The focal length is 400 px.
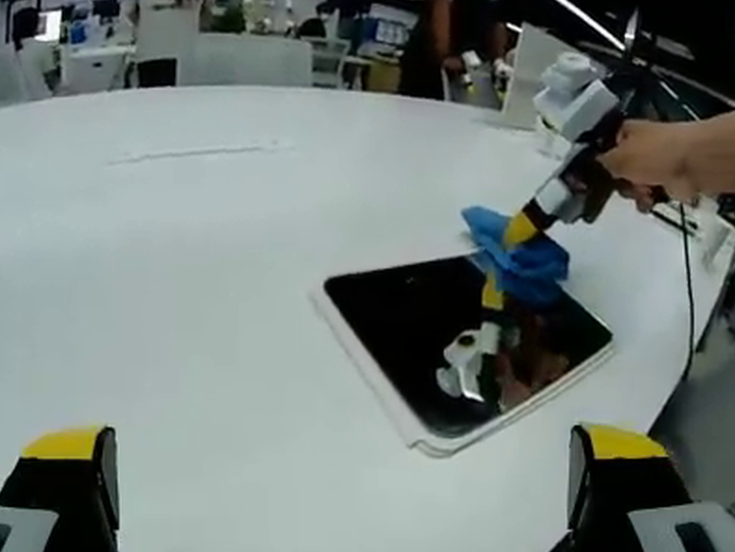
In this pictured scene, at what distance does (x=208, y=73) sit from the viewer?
3.517 ft

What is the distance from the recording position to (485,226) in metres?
0.400

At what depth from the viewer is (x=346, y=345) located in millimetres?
265

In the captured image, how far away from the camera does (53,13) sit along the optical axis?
1.626 m

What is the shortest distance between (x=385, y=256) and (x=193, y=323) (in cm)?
19.4

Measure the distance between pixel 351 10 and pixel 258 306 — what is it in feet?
15.489

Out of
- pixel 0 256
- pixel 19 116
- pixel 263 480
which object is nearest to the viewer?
pixel 263 480

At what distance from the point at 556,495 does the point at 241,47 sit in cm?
136.1

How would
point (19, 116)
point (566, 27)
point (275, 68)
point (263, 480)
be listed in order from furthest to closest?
1. point (566, 27)
2. point (275, 68)
3. point (19, 116)
4. point (263, 480)

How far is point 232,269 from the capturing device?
31.6cm

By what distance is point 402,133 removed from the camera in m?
0.875

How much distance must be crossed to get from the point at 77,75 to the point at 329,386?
3.001 m

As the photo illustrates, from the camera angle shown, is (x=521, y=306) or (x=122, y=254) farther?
(x=521, y=306)

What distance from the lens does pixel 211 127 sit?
26.33 inches

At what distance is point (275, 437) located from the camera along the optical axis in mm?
198

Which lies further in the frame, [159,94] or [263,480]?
[159,94]

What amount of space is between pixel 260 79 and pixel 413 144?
672mm

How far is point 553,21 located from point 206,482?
5.272 metres

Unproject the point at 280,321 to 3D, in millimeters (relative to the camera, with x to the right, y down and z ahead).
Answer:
(-62, 33, 277)

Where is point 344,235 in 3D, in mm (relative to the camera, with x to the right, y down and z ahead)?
(-24, -41, 400)

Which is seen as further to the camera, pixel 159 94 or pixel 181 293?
pixel 159 94

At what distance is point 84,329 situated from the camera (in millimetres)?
221

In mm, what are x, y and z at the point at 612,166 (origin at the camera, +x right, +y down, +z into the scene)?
(213, -91, 284)
